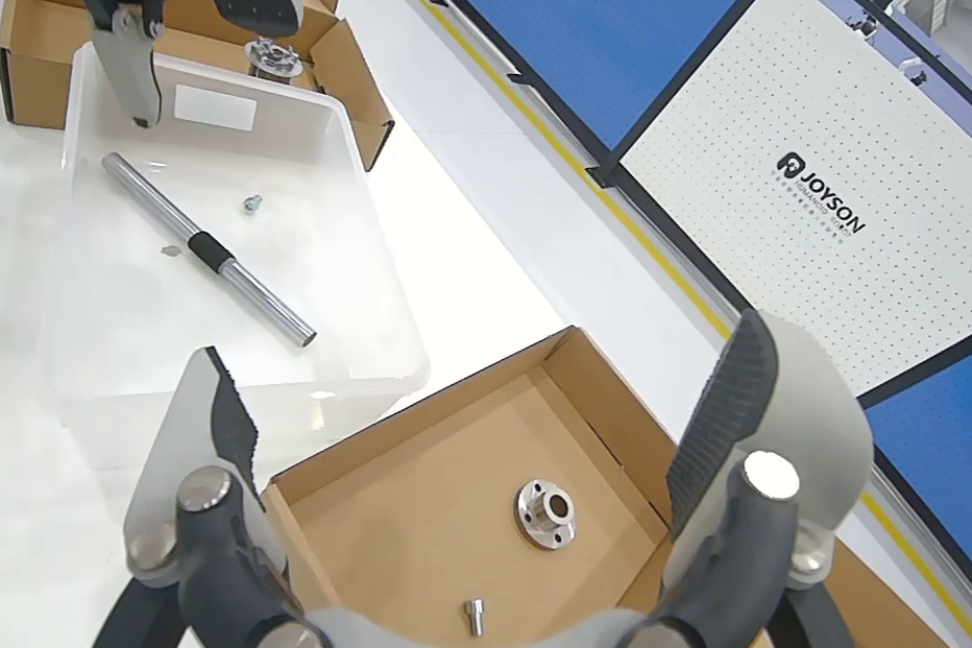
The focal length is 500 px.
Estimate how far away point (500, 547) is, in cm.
35.5
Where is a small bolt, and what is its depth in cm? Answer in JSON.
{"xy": [476, 614], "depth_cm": 31.3}
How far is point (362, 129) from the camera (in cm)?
54.7
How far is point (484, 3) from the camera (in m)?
1.531
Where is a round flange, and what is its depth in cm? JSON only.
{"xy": [548, 512], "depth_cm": 37.2}
